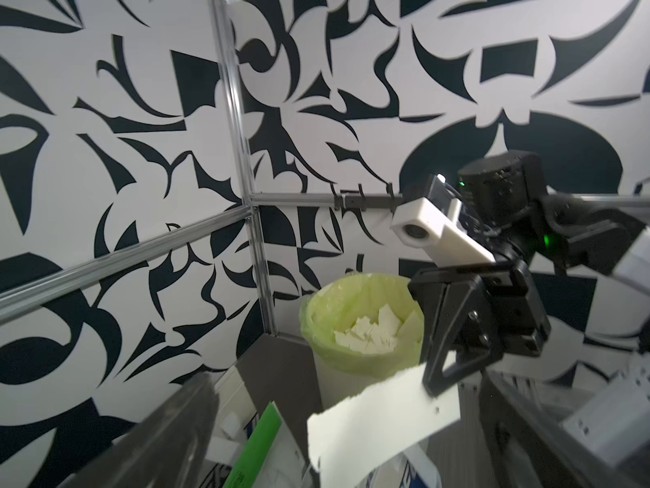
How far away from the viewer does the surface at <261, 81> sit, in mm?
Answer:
Close to 740 mm.
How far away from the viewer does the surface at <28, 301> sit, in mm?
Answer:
Close to 463 mm.
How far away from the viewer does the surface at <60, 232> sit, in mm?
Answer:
Close to 497 mm.
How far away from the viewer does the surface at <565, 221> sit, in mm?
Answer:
Close to 255 mm.
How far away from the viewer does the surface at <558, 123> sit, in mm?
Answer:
Close to 490 mm.
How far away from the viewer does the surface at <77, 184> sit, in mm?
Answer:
Close to 506 mm.
